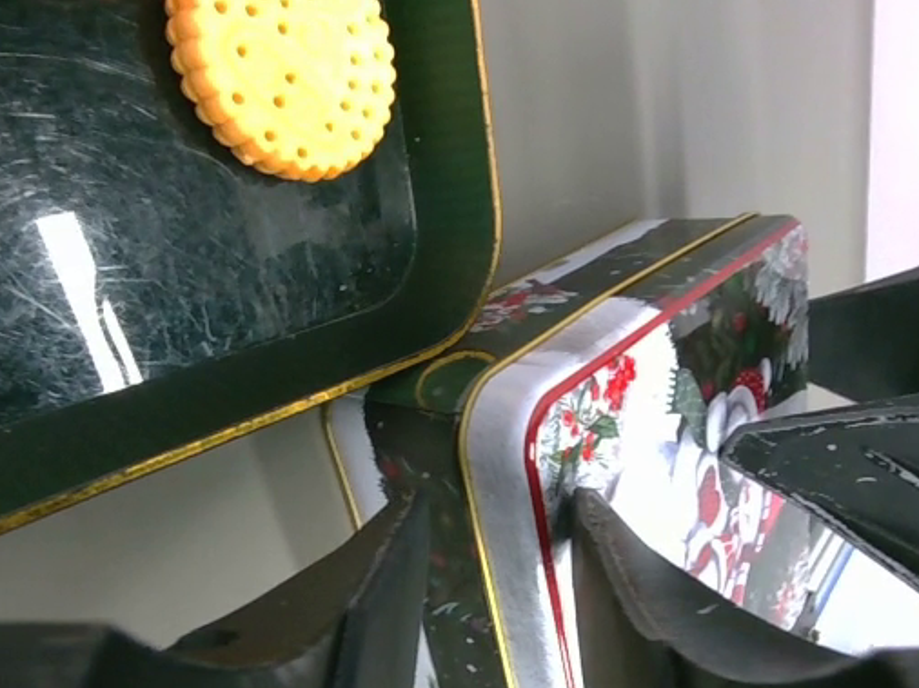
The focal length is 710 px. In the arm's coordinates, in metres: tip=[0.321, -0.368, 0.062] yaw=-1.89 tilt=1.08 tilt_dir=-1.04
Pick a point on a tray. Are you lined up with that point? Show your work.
Tray: pixel (124, 300)
Going straight down, the gripper lands at: (495, 506)
Error right in the image ≈ -0.056 m
Error up in the image ≈ 0.044 m
Image right, in the arm's axes = (cos(yaw), sin(yaw)) = (cos(-1.89), sin(-1.89)) = (-0.314, -0.949)
Image up, in the arm's axes = (-sin(yaw), cos(yaw)) = (0.949, -0.314)
Move = error right * image right + error up * image up = -0.056 * (-0.314, -0.949) + 0.044 * (0.949, -0.314) = (0.059, 0.039) m
Goal = tip + move = (0.321, -0.368) + (0.059, 0.039) = (0.380, -0.329) m
Length of the move = sqrt(0.059^2 + 0.039^2) = 0.071 m
Lined up (within 0.02 m)? 0.071 >= 0.02, so no
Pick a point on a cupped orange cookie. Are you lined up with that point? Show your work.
Cupped orange cookie: pixel (282, 60)
Going straight down, the gripper lands at: (495, 506)
Error right in the image ≈ -0.029 m
Error up in the image ≈ 0.087 m
Image right, in the arm's axes = (cos(yaw), sin(yaw)) = (cos(-1.89), sin(-1.89)) = (-0.314, -0.949)
Image up, in the arm's axes = (-sin(yaw), cos(yaw)) = (0.949, -0.314)
Move = error right * image right + error up * image up = -0.029 * (-0.314, -0.949) + 0.087 * (0.949, -0.314) = (0.092, 0.000) m
Goal = tip + move = (0.321, -0.368) + (0.092, 0.000) = (0.413, -0.368) m
Length of the move = sqrt(0.092^2 + 0.000^2) = 0.092 m
Lined up (within 0.02 m)? 0.092 >= 0.02, so no
